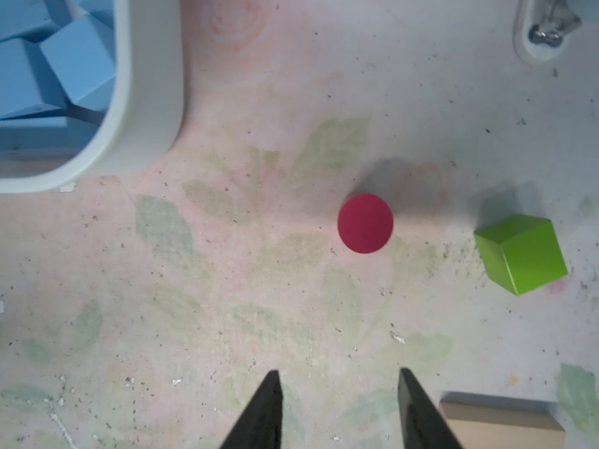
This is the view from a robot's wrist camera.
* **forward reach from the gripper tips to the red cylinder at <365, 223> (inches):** 2.8
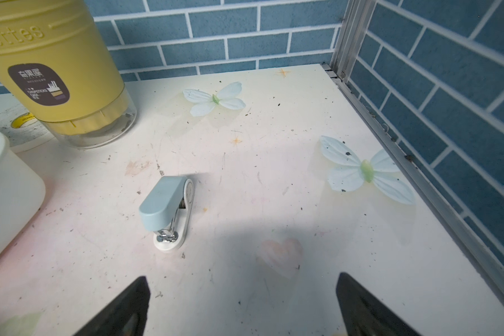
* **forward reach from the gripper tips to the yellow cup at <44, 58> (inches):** 5.5
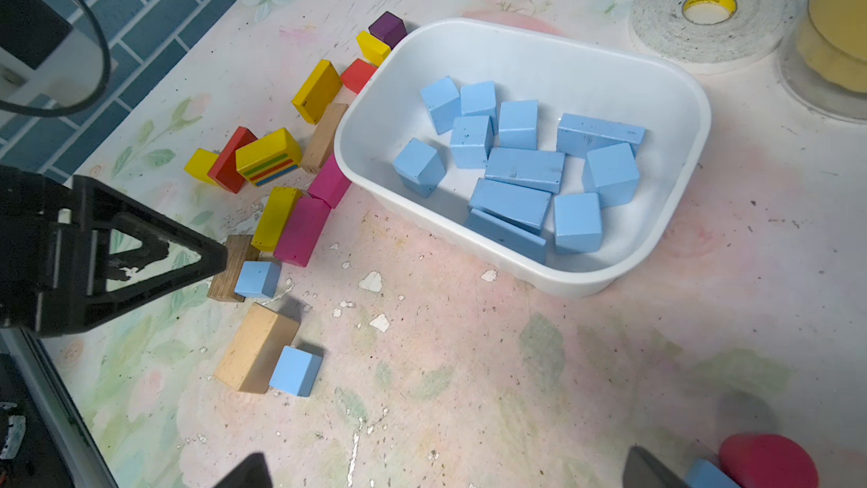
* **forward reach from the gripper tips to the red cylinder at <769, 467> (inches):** 2.2
